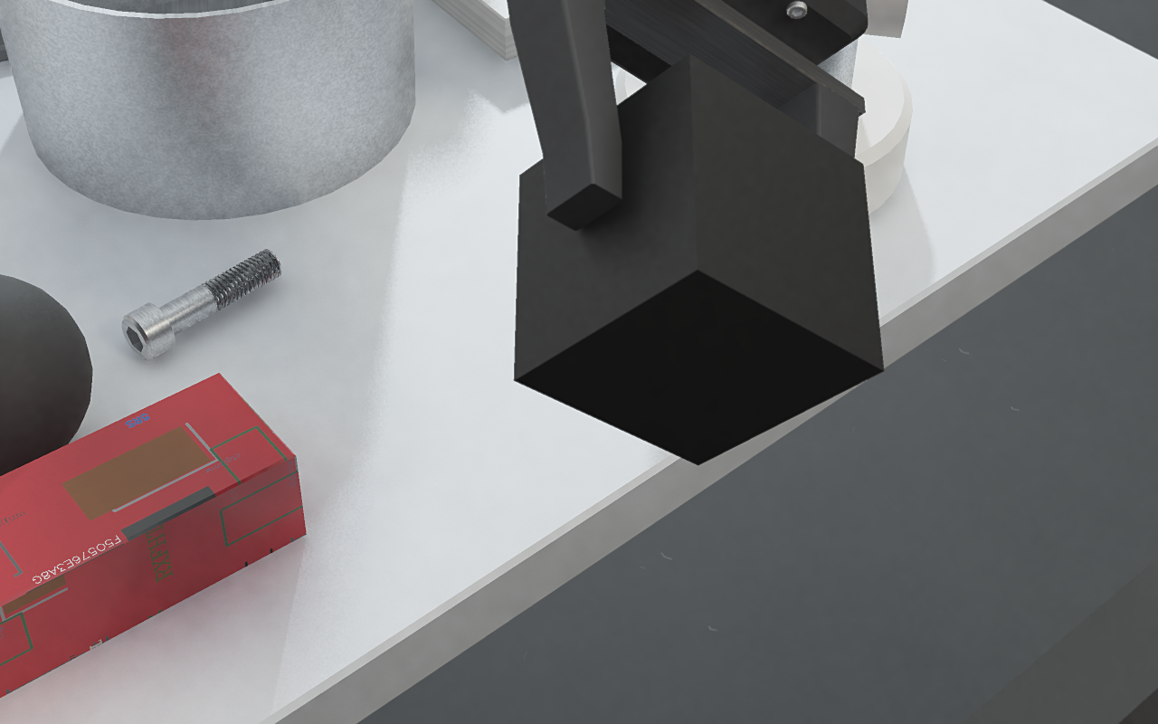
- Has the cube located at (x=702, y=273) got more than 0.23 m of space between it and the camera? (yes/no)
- Yes.
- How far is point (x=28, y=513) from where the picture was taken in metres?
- Roughly 0.555 m.
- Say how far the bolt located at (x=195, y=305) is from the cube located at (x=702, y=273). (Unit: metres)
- Roughly 0.342 m.
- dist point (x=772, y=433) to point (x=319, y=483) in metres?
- Roughly 0.169 m.
